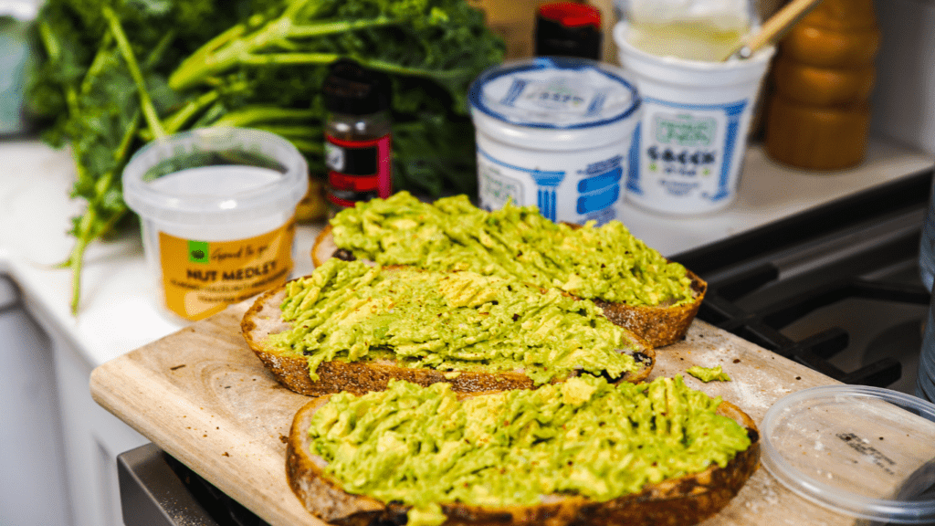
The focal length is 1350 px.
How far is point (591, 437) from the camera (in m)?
0.61
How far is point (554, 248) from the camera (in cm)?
74.2
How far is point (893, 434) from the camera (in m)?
0.65
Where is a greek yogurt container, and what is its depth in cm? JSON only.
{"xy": [554, 136], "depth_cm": 77.8}
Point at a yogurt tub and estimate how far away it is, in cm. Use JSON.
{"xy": [688, 128], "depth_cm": 85.0}
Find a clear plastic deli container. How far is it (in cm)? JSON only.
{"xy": [216, 215], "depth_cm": 74.4}
